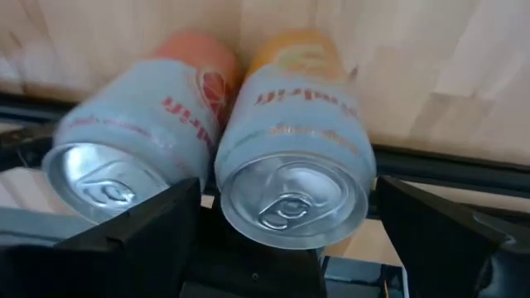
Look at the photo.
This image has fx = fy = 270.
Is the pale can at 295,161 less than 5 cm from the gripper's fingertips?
yes

